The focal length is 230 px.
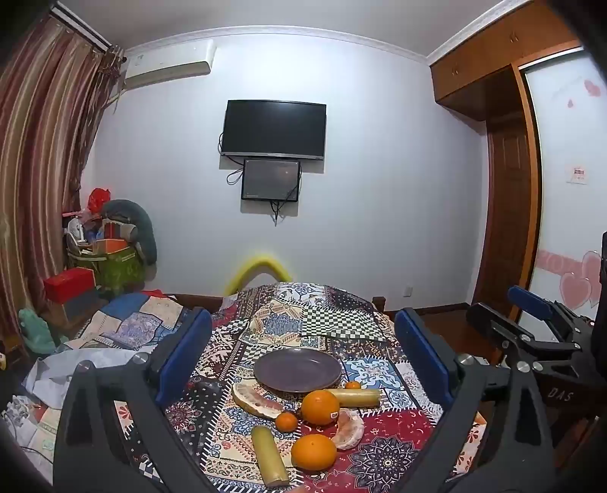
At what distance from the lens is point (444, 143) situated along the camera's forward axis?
5.574 ft

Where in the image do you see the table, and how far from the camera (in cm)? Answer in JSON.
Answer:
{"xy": [341, 326], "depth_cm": 72.2}

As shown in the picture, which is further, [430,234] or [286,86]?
[430,234]

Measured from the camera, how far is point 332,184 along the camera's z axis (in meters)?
1.664

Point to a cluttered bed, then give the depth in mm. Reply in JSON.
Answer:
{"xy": [114, 333], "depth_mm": 634}

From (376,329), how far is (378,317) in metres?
0.112

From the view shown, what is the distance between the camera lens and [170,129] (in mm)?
1439

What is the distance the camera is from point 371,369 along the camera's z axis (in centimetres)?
48.0

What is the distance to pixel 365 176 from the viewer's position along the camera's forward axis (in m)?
1.678

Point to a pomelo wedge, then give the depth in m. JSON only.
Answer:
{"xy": [256, 400], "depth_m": 0.349}

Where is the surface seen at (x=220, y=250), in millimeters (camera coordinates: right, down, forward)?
(-618, 46, 1651)

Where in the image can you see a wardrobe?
(508,227)

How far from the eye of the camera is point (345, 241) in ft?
5.747

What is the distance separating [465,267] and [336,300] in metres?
1.854

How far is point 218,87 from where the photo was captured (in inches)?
56.16

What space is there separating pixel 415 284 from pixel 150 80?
299.8 centimetres

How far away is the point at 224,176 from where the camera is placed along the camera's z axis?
5.135ft

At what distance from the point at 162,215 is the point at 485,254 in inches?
114.54

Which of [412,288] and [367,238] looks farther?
[412,288]

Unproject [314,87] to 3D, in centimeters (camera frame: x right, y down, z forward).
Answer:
(7.7, -121.8, 151.1)

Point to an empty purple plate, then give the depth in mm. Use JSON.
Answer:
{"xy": [297, 369], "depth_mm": 477}

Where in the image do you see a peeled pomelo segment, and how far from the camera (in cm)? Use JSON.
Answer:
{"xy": [349, 428], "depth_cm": 28.5}

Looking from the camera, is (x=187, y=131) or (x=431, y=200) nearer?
(x=187, y=131)
